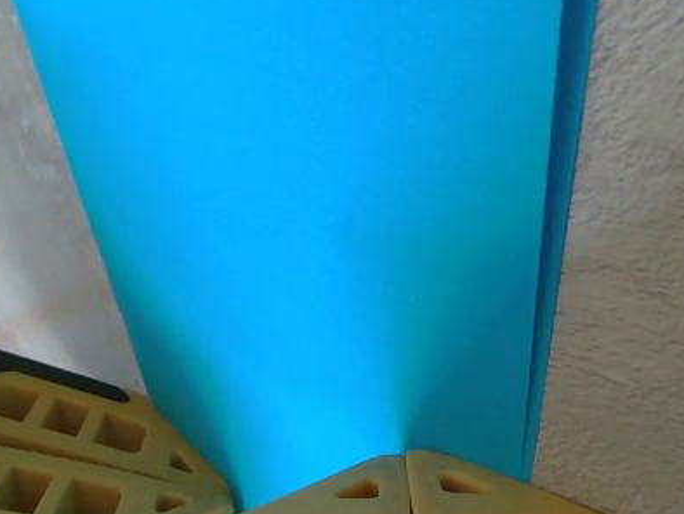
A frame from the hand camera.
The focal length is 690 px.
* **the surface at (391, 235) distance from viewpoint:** 7.4cm
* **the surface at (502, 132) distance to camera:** 5.8cm
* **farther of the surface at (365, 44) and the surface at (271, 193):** the surface at (271, 193)
